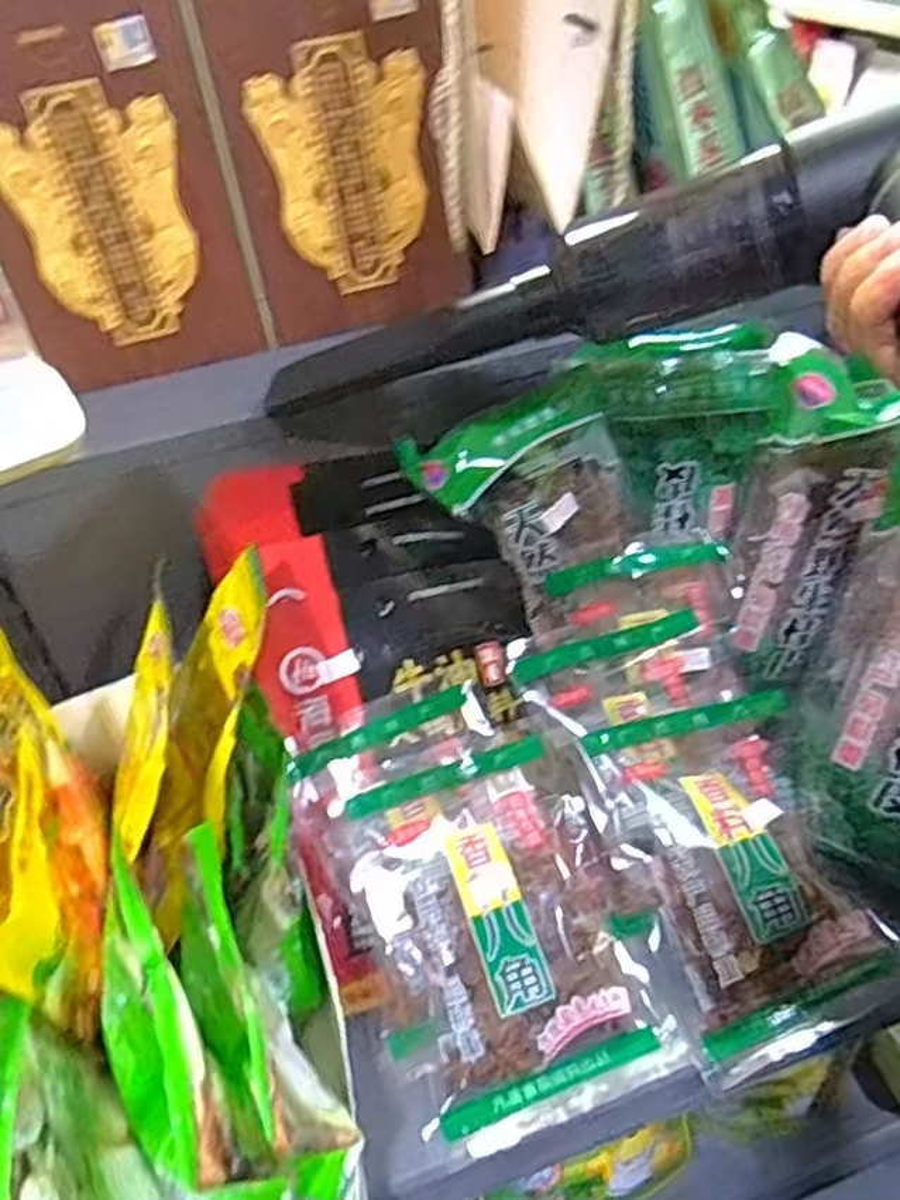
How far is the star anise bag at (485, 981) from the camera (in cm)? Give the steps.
Edge pixels: (418, 729), (508, 1149)
True size ≈ 21.8 cm
Size in pixels = sqrt((508 - 418)^2 + (1149 - 729)^2) = 430 px
Focal length ≈ 880 px
Distance = focal length * true size / size in pixels = 880 * 21.8 / 430 = 44.6 cm
